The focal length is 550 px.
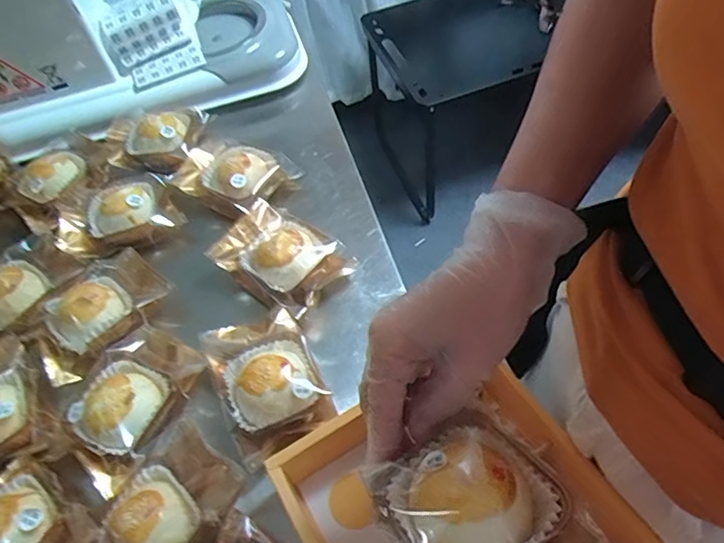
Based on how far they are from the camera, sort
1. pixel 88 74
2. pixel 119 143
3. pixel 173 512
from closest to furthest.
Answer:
pixel 173 512, pixel 119 143, pixel 88 74

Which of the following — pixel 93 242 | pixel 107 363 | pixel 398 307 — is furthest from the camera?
pixel 93 242

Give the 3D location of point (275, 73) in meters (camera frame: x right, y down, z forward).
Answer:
(-0.108, -0.249, 0.686)

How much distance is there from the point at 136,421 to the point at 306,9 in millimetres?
1537

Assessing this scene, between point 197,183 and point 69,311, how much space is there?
0.18 m

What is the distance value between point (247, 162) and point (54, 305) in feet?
0.74

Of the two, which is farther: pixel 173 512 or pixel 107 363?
pixel 107 363

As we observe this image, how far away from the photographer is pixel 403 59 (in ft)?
4.88

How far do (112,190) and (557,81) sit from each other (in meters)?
0.45

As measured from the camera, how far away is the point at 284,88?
2.276 feet

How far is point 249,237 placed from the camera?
1.698 feet

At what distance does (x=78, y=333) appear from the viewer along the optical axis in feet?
1.51

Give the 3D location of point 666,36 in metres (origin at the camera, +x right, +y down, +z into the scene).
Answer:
(0.120, -0.092, 0.215)

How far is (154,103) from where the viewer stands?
2.170ft

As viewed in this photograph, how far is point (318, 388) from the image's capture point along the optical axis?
0.42m

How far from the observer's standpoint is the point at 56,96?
0.68m

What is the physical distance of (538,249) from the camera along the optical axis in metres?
0.26

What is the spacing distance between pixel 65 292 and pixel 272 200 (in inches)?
8.44

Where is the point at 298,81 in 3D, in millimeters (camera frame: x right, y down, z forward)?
(-83, -246, 708)

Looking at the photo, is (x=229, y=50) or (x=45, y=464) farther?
(x=229, y=50)

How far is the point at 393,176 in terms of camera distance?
70.41 inches

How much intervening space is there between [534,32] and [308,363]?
132.5 cm

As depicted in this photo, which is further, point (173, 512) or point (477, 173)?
point (477, 173)
